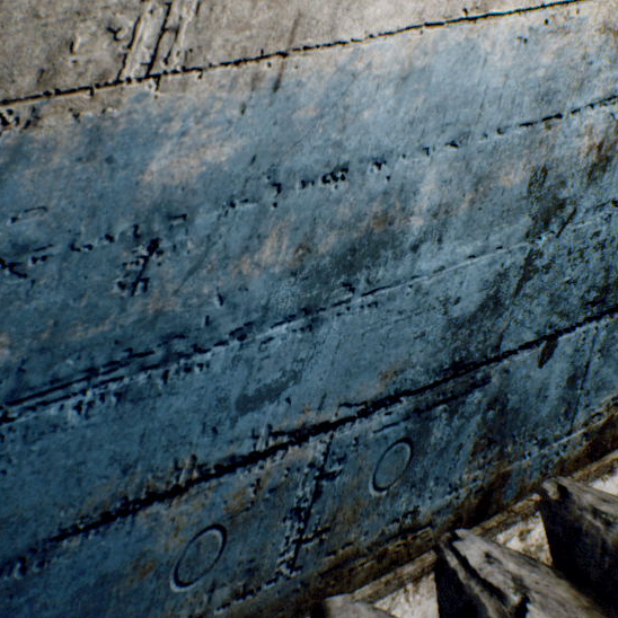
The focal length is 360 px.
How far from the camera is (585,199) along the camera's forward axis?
957mm

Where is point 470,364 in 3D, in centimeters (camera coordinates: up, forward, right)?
(-13, 89, 39)

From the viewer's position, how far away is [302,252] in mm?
768

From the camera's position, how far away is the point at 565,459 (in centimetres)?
98

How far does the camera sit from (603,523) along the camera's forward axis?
2.69 feet

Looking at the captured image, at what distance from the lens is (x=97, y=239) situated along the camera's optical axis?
2.17 ft

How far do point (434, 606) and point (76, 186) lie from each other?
1.14m

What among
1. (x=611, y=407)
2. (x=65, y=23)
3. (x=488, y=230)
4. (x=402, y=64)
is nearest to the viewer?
(x=65, y=23)

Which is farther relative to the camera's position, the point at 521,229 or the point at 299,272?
the point at 521,229

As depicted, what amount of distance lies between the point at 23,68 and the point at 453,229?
93cm

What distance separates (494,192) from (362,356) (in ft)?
1.70

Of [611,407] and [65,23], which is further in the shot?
[611,407]

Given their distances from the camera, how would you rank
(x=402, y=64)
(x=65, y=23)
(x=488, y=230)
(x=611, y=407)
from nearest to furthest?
(x=65, y=23)
(x=402, y=64)
(x=488, y=230)
(x=611, y=407)

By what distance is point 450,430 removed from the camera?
2.92ft

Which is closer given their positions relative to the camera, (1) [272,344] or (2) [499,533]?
(1) [272,344]

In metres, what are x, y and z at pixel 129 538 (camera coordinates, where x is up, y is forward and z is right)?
(-0.44, 0.71, -0.35)

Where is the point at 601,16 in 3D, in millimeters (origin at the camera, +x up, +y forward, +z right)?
(774, 938, 771)

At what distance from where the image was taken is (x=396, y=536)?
2.84 feet

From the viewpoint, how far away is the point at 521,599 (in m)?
0.72

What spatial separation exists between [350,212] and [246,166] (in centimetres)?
24

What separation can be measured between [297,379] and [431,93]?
2.38ft

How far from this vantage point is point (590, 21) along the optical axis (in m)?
0.93

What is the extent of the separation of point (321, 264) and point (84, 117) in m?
0.54
